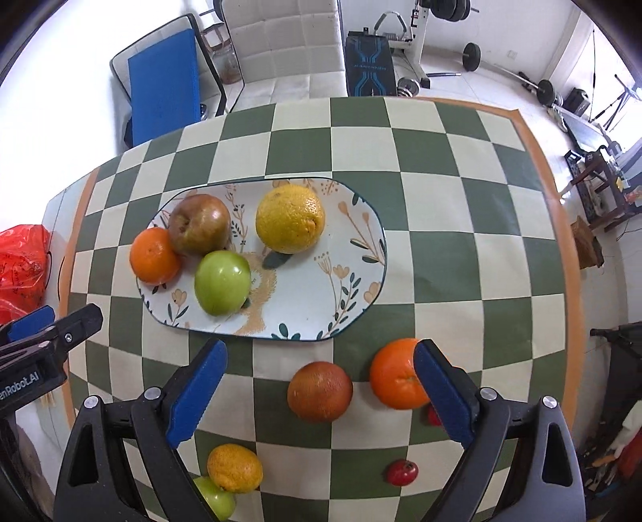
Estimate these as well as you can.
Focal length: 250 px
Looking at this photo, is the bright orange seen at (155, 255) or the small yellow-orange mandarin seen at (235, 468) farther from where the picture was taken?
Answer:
bright orange
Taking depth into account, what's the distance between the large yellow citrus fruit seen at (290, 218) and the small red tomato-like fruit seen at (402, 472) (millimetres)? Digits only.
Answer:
261
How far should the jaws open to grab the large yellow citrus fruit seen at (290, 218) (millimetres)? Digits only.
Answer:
59
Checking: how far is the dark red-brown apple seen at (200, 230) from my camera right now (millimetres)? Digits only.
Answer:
201
